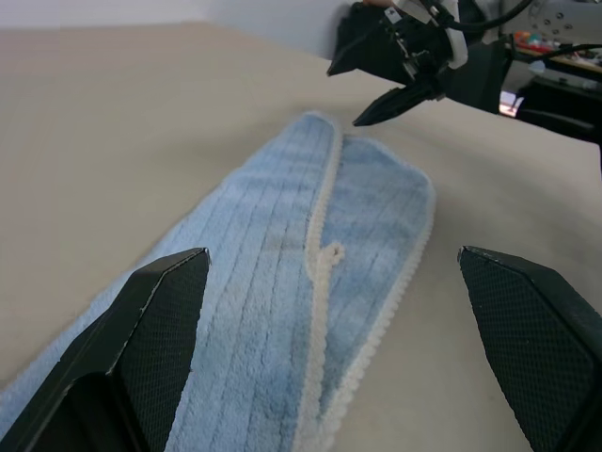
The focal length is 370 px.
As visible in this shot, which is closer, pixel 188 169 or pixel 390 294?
pixel 390 294

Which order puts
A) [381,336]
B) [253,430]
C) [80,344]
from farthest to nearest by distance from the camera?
[381,336] > [253,430] > [80,344]

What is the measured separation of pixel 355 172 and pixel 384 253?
0.106 metres

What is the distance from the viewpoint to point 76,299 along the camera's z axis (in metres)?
0.176

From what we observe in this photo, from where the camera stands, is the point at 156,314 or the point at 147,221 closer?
the point at 156,314

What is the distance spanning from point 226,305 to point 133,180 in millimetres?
142

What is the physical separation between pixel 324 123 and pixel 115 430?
0.357m

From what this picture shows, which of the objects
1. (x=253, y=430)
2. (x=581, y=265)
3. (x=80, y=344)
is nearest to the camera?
(x=80, y=344)

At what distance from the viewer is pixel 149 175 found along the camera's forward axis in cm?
27.3

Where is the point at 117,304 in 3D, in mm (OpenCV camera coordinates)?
(-34, 14, 68)

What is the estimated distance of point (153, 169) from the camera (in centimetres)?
28.0

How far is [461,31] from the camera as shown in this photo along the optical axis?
302mm

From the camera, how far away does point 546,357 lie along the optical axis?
0.217ft

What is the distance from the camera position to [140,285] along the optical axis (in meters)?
0.073

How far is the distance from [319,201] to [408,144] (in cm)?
18.2

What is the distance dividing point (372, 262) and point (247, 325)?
9.3 centimetres

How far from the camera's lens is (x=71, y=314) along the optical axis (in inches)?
6.64

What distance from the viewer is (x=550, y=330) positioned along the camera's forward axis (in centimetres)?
6.5

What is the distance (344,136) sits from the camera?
14.73 inches

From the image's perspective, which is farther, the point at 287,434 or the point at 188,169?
the point at 188,169

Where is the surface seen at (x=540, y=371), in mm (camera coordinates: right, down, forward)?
(44, 26, 68)

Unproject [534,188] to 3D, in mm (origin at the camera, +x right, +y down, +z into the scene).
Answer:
(235, -40, 370)

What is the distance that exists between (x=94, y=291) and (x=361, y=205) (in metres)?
0.182
